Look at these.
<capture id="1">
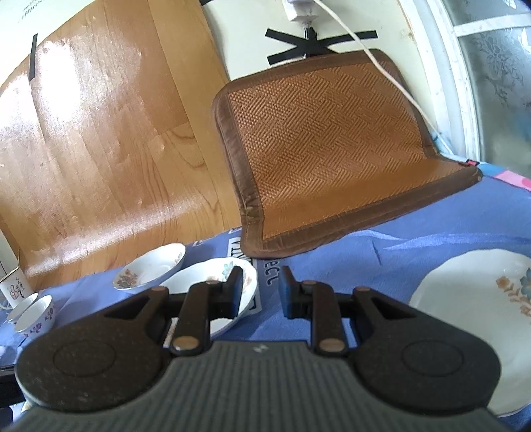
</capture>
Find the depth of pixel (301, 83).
About 352 mm.
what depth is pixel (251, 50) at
About 356 mm.
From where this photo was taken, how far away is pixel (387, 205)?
About 256 mm.
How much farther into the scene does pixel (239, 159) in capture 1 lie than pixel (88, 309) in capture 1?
About 116 mm.
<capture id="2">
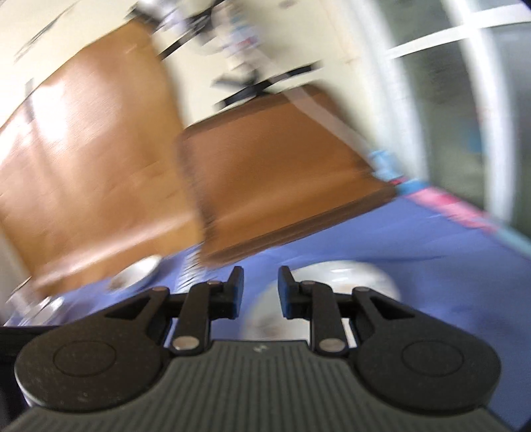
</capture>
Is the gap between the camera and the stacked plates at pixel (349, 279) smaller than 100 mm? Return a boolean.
False
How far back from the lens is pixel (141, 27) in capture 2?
About 389 mm.
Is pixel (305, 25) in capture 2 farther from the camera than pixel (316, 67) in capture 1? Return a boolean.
True
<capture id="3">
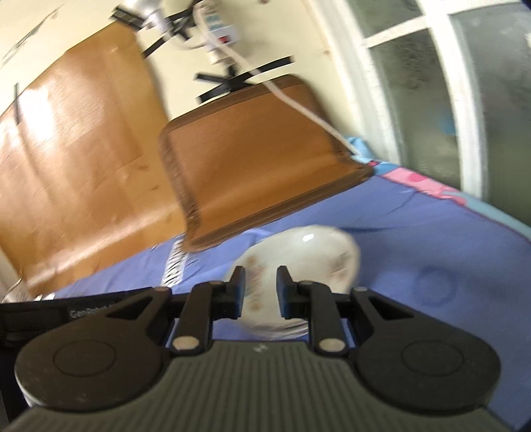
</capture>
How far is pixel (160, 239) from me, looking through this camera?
About 533 mm.
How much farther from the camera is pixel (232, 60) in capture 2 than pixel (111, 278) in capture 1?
71 mm.
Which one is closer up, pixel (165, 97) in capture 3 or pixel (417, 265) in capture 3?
Pixel (417, 265) in capture 3.
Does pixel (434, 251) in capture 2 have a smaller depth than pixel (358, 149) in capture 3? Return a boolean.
True
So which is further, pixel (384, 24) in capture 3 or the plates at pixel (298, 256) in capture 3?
Pixel (384, 24) in capture 3.
